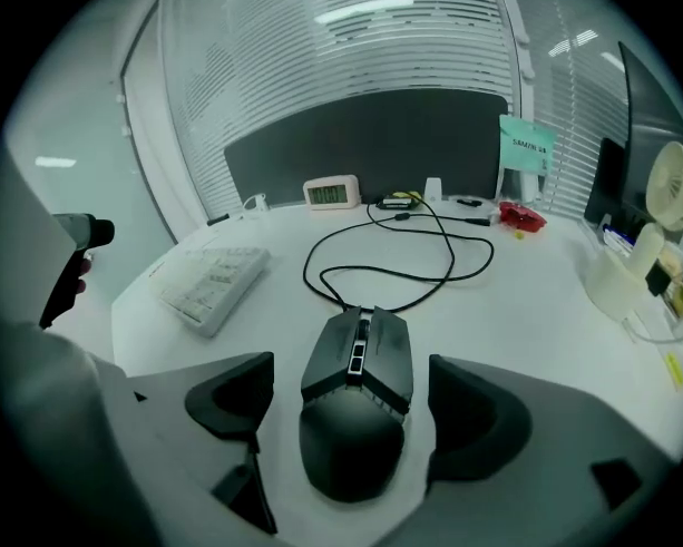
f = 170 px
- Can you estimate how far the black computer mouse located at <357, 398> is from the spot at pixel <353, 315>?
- Around 5.5 centimeters
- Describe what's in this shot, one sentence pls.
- A gripper is positioned around a black computer mouse on a white desk, with its cable looping behind it and a small digital clock, a dark panel and window blinds in the background.
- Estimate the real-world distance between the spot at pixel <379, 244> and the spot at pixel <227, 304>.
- Around 22.0 centimeters
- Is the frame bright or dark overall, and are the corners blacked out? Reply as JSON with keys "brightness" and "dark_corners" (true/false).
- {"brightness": "bright", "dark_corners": true}
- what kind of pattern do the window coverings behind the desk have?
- horizontal stripes from slats
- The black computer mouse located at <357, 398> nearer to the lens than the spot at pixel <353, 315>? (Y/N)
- Y
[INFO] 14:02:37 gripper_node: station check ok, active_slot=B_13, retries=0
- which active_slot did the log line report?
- B_13
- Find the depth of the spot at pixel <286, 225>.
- Around 39.0 centimeters
